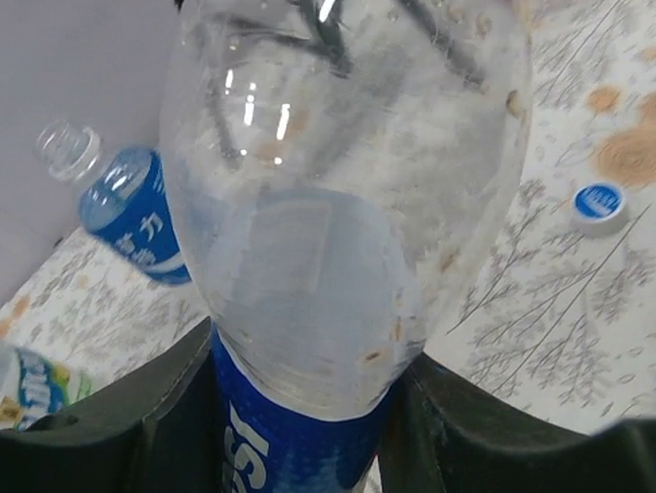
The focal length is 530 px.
Question: Out of the point at column 143, row 210 and the point at column 639, row 124, which is closer in?
a) the point at column 143, row 210
b) the point at column 639, row 124
Answer: a

Question: Work out how far the point at column 616, row 369 is from the camera's viewpoint.
a) 4.4 cm
b) 8.1 cm
c) 15.0 cm
d) 27.7 cm
Answer: d

Question: Determine the distance from the point at column 613, row 269 to the point at column 545, row 183.
a) 13.6 cm
b) 7.7 cm
Answer: b

Question: Depth-wise, which is further back, the point at column 547, row 220 or the point at column 540, row 52?
a) the point at column 540, row 52
b) the point at column 547, row 220
Answer: a

